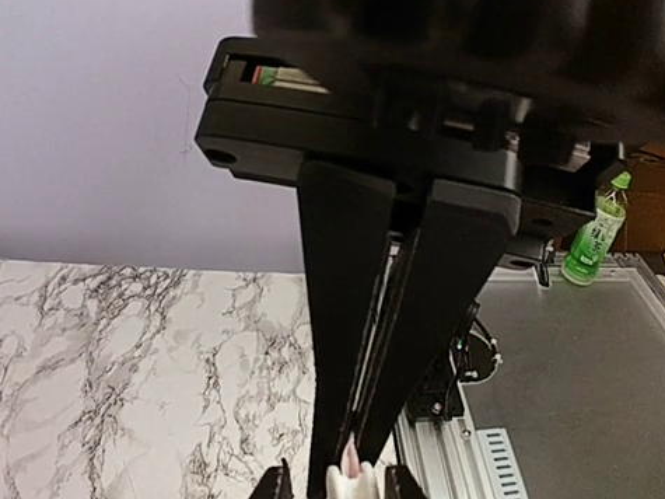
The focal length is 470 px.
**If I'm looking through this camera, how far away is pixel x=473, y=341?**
about 62.5cm

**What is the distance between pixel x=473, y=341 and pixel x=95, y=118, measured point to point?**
about 61.2cm

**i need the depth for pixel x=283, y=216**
about 70.5cm

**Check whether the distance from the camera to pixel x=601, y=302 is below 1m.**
yes

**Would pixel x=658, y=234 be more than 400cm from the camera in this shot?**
no

